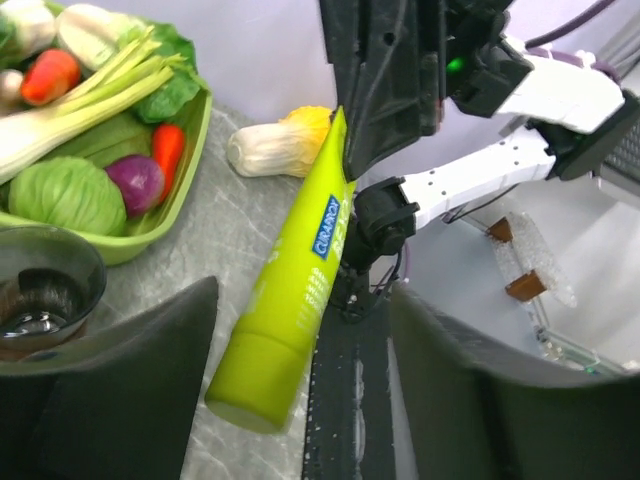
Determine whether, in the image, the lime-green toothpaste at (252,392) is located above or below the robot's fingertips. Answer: below
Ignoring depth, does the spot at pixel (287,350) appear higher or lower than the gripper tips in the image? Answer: lower
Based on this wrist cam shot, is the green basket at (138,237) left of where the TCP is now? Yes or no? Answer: yes
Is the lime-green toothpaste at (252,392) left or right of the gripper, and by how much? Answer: left by 1.4 cm
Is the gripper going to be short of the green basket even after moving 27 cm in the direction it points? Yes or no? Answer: no
